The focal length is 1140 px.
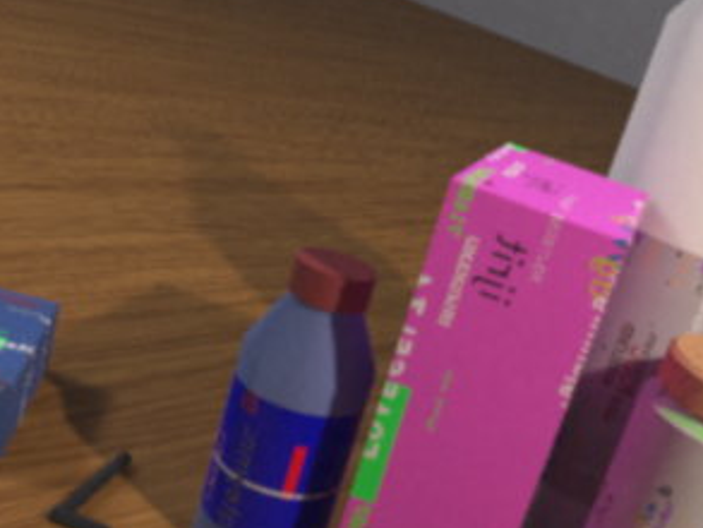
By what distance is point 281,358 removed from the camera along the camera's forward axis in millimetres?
399

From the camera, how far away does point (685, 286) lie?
17.00 inches

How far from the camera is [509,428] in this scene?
370mm

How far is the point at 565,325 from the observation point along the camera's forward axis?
0.358 m

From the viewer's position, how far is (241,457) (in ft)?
1.349

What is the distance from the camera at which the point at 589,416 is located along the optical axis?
457mm
